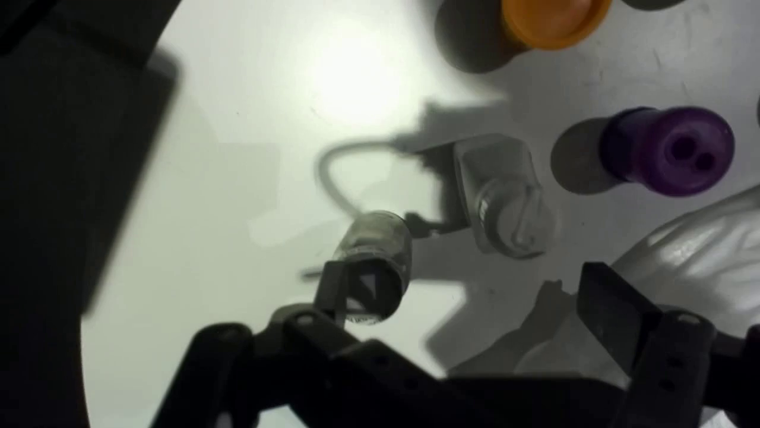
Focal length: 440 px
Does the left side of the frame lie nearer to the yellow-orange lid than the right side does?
No
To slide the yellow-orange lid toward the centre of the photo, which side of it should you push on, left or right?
Right
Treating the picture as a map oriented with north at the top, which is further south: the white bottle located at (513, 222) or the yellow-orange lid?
The white bottle
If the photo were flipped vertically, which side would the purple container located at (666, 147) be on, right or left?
Right
